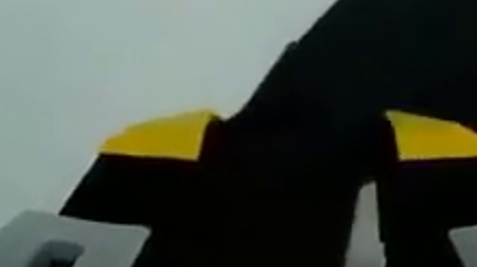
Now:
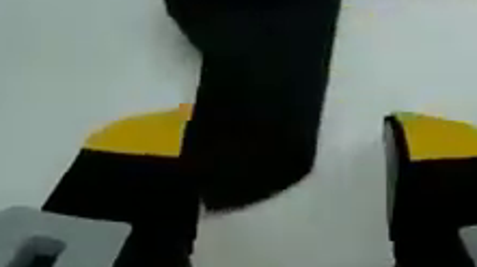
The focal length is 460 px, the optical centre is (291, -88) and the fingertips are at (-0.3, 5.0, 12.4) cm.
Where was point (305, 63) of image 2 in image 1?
[320, 257]
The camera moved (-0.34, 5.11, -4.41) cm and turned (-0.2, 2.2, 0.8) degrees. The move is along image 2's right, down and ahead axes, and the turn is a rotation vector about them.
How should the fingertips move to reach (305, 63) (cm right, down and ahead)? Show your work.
Match in image 1: (320, 257)
Lens distortion: too large to triangulate
Depth by eye ≈ 14.1 cm
Right of the camera ≈ 0.5 cm
Down from the camera ≈ 4.8 cm
From the fingertips = (right, down, depth) - fingertips = (0.5, 4.8, 14.1) - (-0.3, 5.0, 12.4) = (0.8, -0.2, 1.7) cm
Would the fingertips close on that exact spot? no
